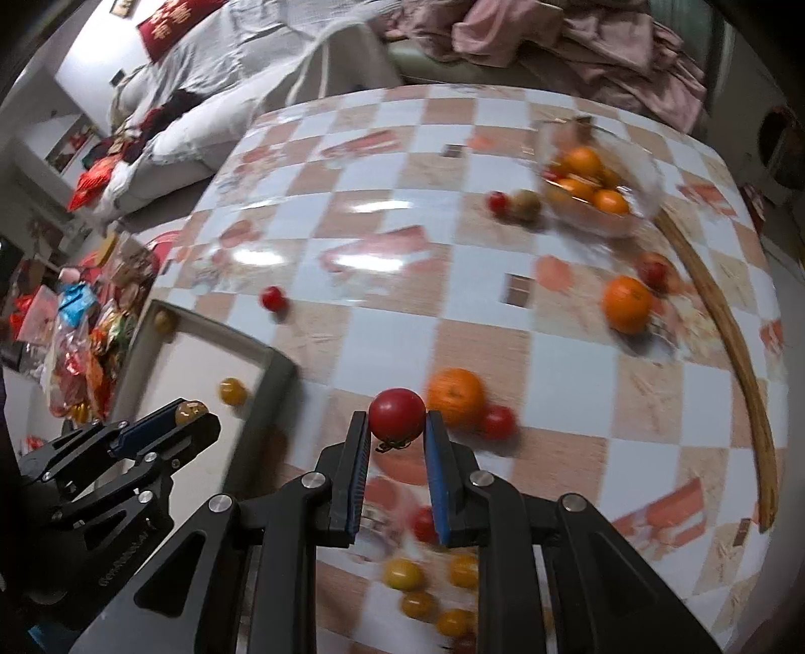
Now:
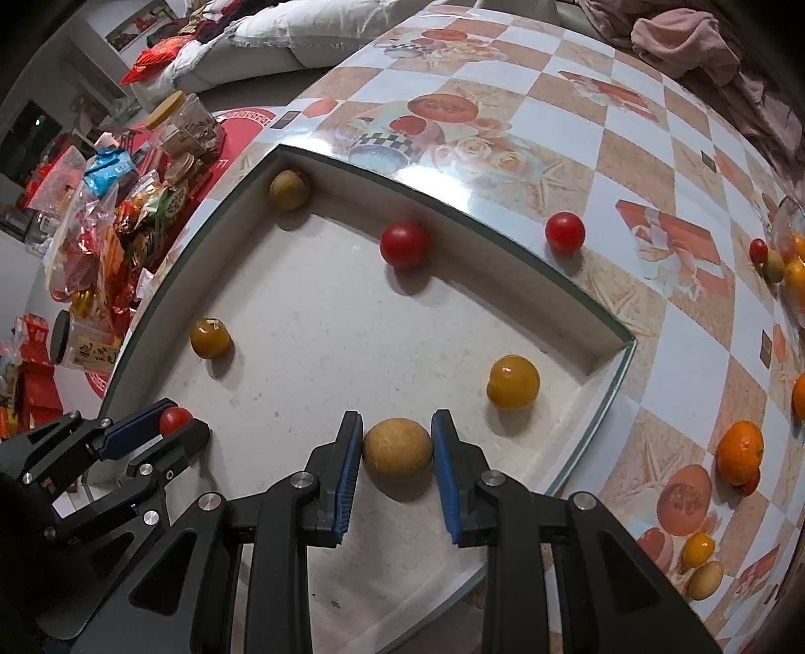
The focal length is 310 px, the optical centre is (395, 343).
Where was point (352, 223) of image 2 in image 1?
[191, 331]
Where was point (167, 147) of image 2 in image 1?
[116, 280]
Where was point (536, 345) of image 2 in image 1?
[260, 369]
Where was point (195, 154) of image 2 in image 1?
[138, 282]
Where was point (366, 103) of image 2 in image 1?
[201, 245]
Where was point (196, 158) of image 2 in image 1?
[139, 286]
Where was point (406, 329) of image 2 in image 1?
[210, 379]
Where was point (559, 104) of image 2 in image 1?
[305, 190]
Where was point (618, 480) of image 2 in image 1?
[324, 439]
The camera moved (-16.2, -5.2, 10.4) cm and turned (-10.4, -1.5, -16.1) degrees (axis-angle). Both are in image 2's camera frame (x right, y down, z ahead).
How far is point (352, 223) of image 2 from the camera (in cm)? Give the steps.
Match in image 1: (191, 331)
Lens distortion: too large to triangulate
Estimated depth ≈ 16.0 cm
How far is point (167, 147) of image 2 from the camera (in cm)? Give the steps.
Match in image 1: (116, 280)
Lens distortion: too large to triangulate
Estimated depth ≈ 41.3 cm
